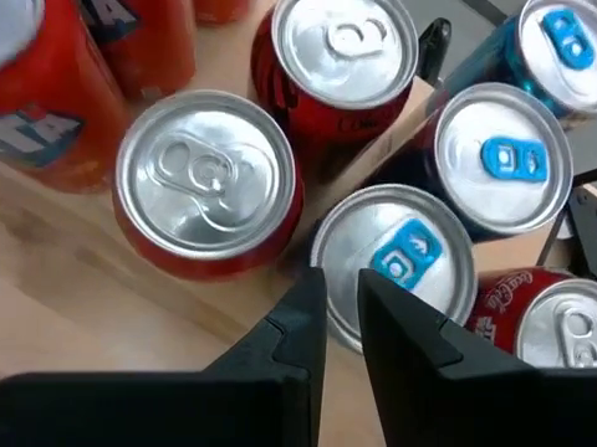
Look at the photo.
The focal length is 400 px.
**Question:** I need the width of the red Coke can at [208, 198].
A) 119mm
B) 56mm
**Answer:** B

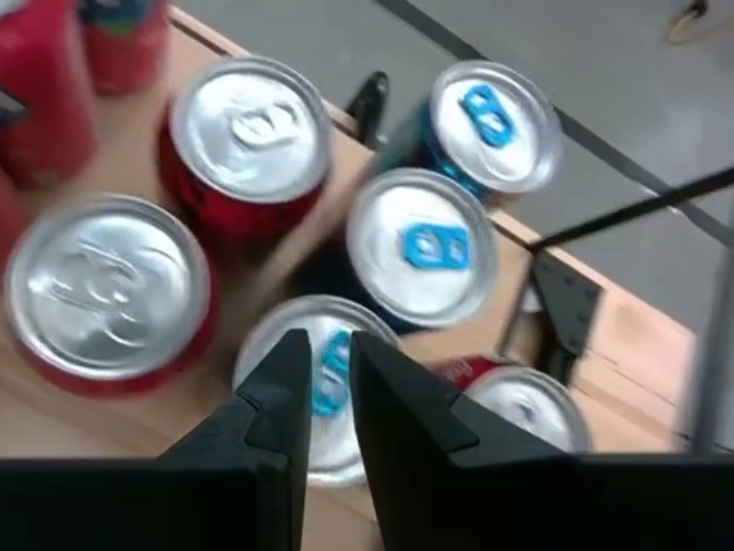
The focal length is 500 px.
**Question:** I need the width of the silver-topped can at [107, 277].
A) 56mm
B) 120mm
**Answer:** A

